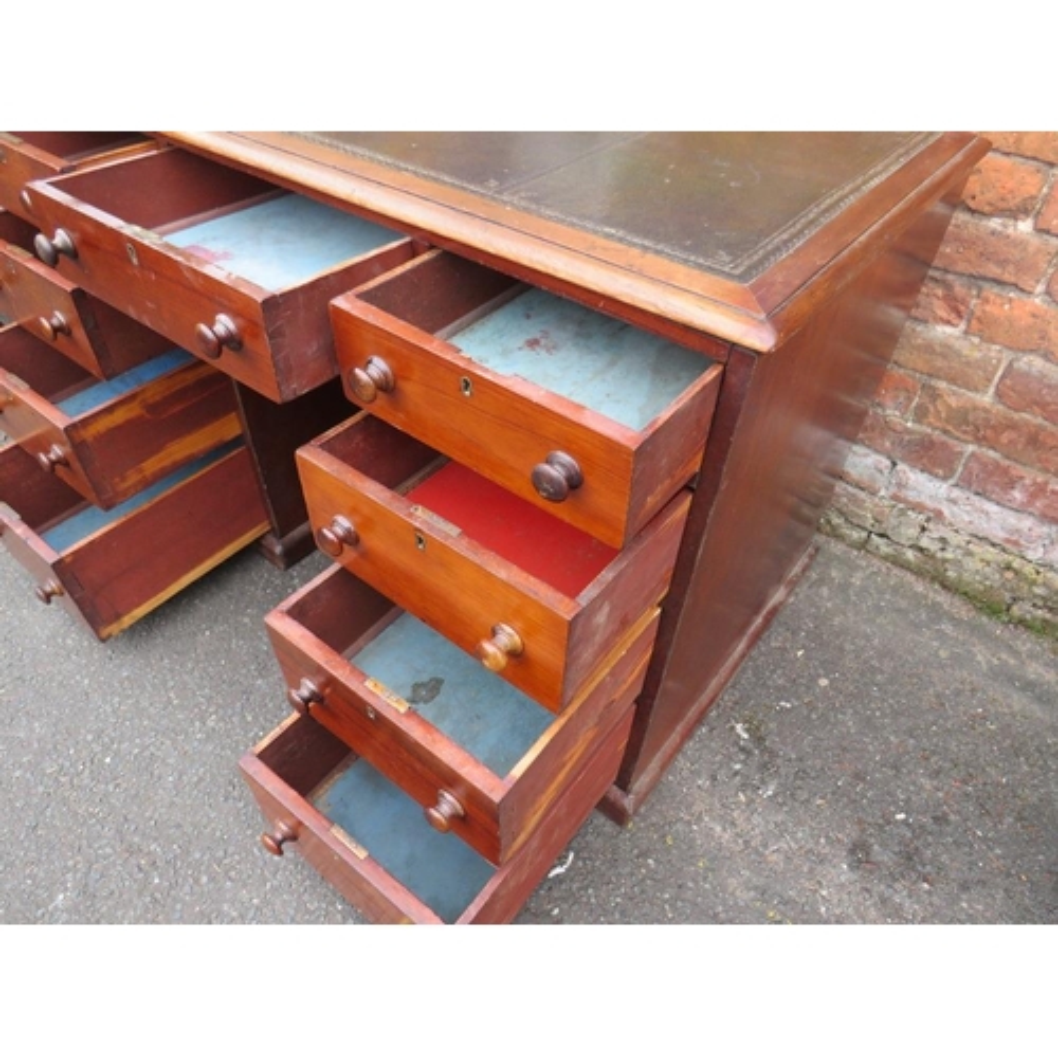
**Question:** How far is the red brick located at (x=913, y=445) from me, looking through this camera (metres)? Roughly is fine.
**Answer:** 2.07 m.

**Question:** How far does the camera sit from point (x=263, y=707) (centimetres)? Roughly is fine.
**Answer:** 191 cm.

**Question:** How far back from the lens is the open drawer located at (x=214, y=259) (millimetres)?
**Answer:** 1569 mm.

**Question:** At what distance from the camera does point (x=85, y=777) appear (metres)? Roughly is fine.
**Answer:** 1.80 m.

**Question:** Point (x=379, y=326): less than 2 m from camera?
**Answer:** Yes.

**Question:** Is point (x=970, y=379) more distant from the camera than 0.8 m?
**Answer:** Yes.

